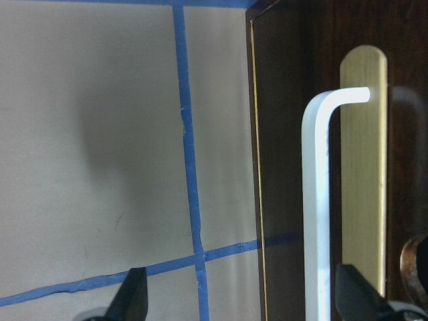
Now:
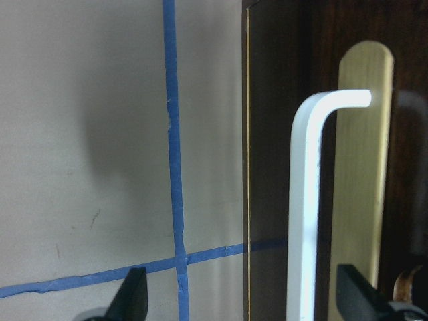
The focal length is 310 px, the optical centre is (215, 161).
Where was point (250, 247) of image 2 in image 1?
[264, 242]
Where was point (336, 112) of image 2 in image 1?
[340, 108]
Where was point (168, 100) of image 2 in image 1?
[182, 108]
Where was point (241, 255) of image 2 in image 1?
[255, 250]
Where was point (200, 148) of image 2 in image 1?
[212, 151]
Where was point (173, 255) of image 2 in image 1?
[192, 253]
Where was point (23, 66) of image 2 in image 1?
[50, 83]
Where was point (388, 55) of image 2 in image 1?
[382, 57]
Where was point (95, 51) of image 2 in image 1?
[114, 66]
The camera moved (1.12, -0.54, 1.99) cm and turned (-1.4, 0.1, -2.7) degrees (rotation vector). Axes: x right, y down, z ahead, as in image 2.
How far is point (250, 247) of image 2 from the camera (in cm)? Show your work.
Match in image 1: (264, 242)
Lens distortion: small
With the camera's turn undone = (264, 242) rotated by (1.4, -0.1, 2.7) degrees = (259, 236)
Shift in y = 236 - 247 = -11 px
Pixels from centre = 236 - 161 = 75 px
Depth = (focal length * move down - pixels from centre * move ahead) / shift = (310 * (-0.54) - 75 * 1.99) / (-11) = (-167.4 - 149.25) / (-11) = -316.65 / (-11) = 28.8 cm
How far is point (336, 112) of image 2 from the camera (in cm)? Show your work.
Match in image 1: (340, 108)
Lens distortion: small
With the camera's turn undone = (340, 108) rotated by (1.4, -0.1, 2.7) degrees = (342, 106)
Shift in x = 342 - 336 = 6 px, too small to triangulate
Depth by eye ≈ 15.2 cm
